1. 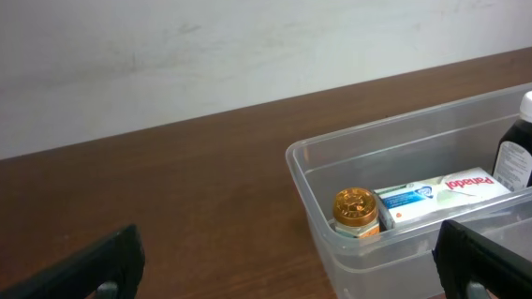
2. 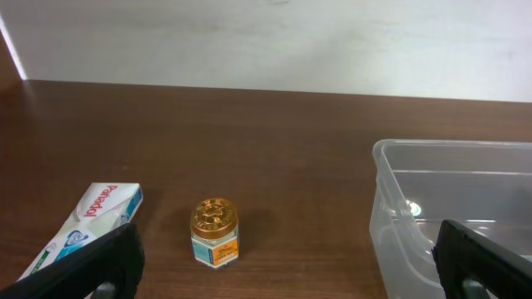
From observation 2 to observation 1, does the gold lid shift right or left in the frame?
right
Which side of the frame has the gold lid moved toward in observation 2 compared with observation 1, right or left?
left
